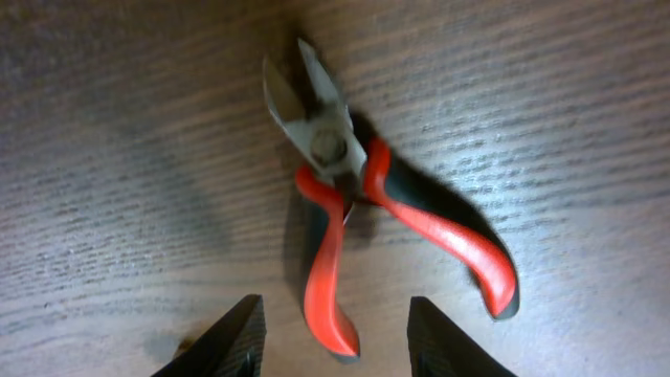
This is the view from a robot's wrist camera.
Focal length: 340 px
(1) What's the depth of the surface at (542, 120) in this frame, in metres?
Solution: Roughly 0.09 metres from the viewpoint.
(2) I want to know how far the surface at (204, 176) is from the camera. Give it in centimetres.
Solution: Somewhere near 9 centimetres.
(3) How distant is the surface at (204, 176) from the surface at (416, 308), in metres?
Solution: About 0.07 metres.
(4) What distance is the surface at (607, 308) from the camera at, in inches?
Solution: About 5 inches from the camera.
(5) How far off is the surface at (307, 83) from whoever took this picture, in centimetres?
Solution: Maybe 8 centimetres.
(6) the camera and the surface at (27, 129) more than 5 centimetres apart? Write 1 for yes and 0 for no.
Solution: 1
